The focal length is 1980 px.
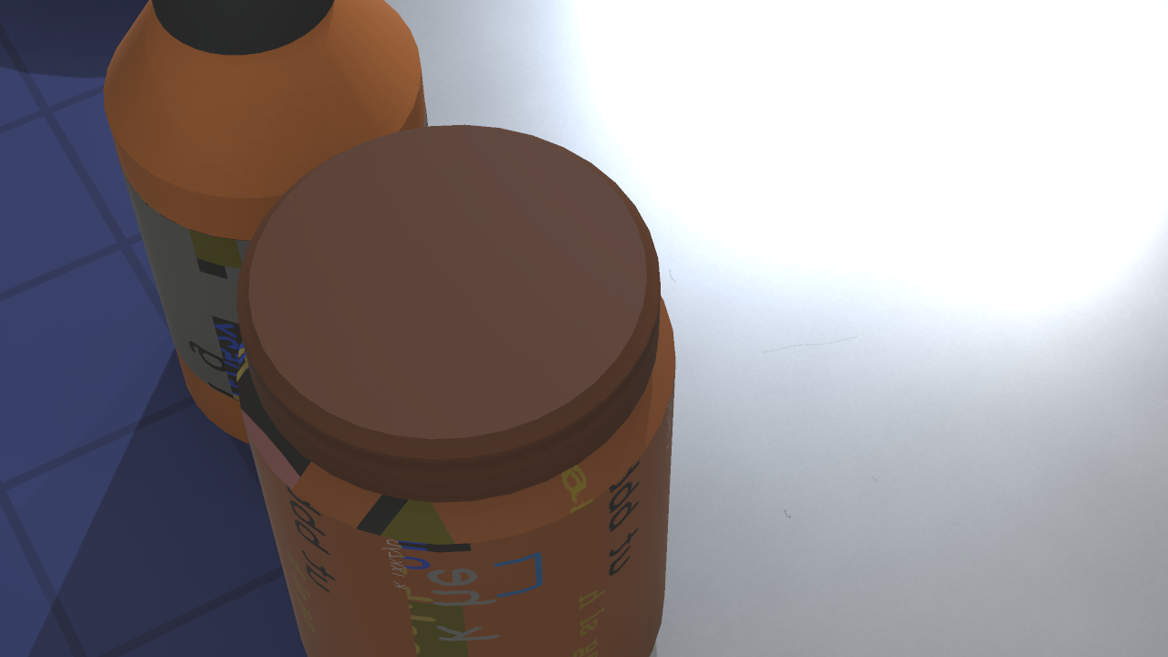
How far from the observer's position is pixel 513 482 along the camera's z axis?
0.275 m

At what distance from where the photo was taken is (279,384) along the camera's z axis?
0.274 meters

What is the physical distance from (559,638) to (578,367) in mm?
57

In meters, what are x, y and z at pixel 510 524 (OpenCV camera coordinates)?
(-0.010, 0.028, 0.281)

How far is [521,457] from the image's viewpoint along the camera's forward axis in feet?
0.890

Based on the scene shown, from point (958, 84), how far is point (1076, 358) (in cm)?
7.7

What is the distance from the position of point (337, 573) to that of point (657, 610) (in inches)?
2.71

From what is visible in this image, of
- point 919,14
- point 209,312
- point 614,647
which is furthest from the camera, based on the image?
point 919,14

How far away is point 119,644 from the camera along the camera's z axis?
35.9 centimetres

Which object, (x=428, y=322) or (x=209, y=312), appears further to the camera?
(x=209, y=312)

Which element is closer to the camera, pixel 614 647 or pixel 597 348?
pixel 597 348

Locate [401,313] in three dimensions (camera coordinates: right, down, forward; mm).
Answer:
(-26, -2, 280)

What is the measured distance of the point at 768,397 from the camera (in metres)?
0.391

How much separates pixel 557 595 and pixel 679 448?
0.089 metres

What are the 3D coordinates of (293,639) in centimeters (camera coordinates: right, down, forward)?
(-5.3, 5.6, 36.0)

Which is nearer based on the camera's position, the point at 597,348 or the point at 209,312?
the point at 597,348

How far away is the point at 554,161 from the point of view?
29.7cm

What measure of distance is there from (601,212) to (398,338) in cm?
3.7

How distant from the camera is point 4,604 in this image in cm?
36.5

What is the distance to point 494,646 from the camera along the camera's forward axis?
307 mm

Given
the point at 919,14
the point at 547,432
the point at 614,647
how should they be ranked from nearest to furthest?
the point at 547,432
the point at 614,647
the point at 919,14

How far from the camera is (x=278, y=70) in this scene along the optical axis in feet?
1.038
